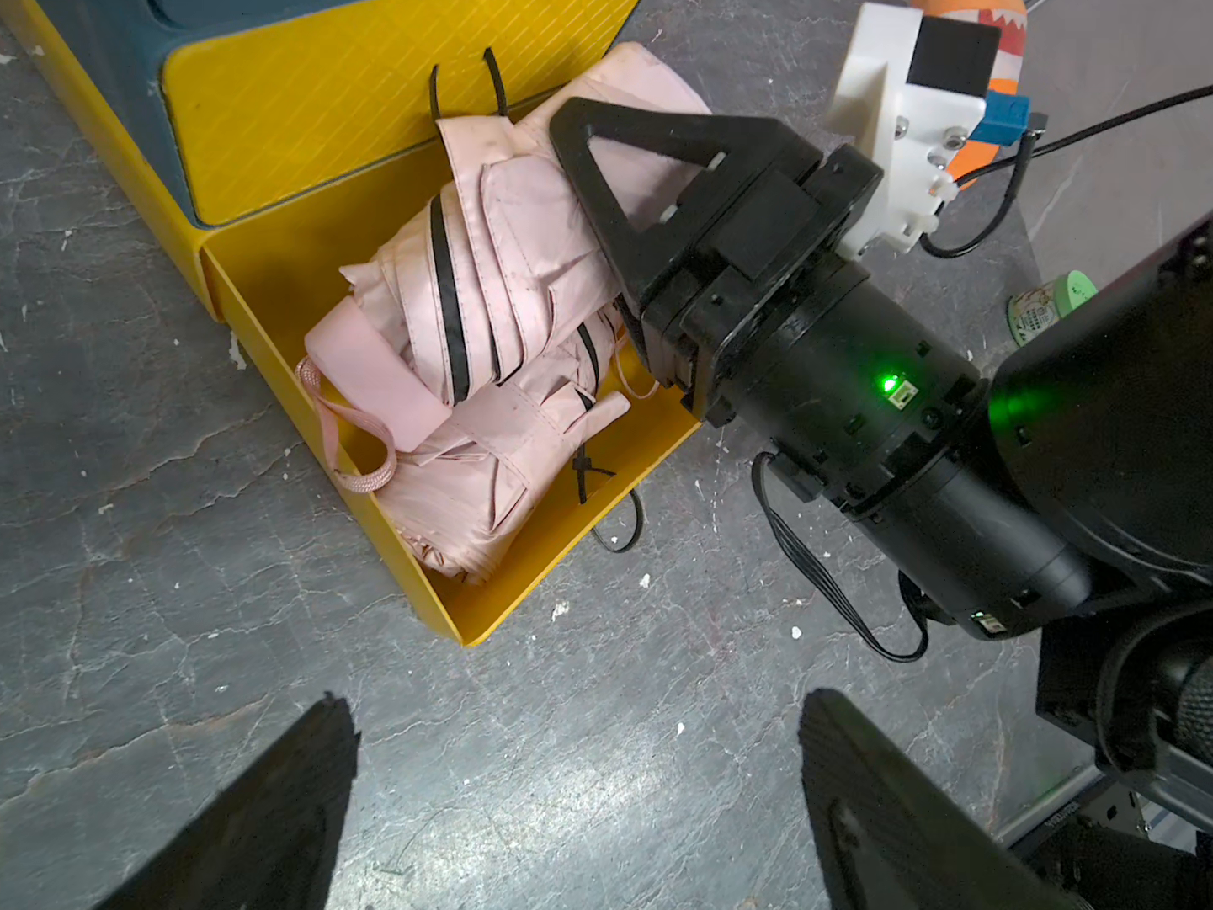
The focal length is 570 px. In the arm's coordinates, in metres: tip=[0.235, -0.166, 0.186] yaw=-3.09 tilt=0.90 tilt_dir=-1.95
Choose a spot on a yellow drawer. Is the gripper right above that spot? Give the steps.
Yellow drawer: at (472, 623)
Where the gripper would land: (392, 662)
Offset right in the picture ≈ 0.016 m
Offset up in the picture ≈ 0.015 m
Picture right, in the arm's axes = (cos(yaw), sin(yaw)) = (cos(-3.09), sin(-3.09)) = (-0.999, -0.052)
Picture up, in the arm's axes = (-sin(yaw), cos(yaw)) = (0.052, -0.999)
Move = offset right · picture right + offset up · picture up = 0.016 · (-0.999, -0.052) + 0.015 · (0.052, -0.999) = (-0.015, -0.016) m
New position = tip + move = (0.235, -0.166) + (-0.015, -0.016) = (0.220, -0.182) m
Length of the move = √((-0.015)² + (-0.016)²) = 0.022 m
Lined up (within 0.02 m)? 0.022 ≥ 0.02, so no
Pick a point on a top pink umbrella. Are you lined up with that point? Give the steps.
Top pink umbrella: at (514, 235)
Where the gripper would land: (392, 662)
Offset right in the picture ≈ 0.004 m
Offset up in the picture ≈ 0.125 m
Picture right, in the arm's axes = (cos(yaw), sin(yaw)) = (cos(-3.09), sin(-3.09)) = (-0.999, -0.052)
Picture up, in the arm's axes = (-sin(yaw), cos(yaw)) = (0.052, -0.999)
Move = offset right · picture right + offset up · picture up = 0.004 · (-0.999, -0.052) + 0.125 · (0.052, -0.999) = (0.003, -0.125) m
New position = tip + move = (0.235, -0.166) + (0.003, -0.125) = (0.238, -0.291) m
Length of the move = √(0.003² + (-0.125)²) = 0.125 m
Lined up (within 0.02 m)? 0.125 ≥ 0.02, so no
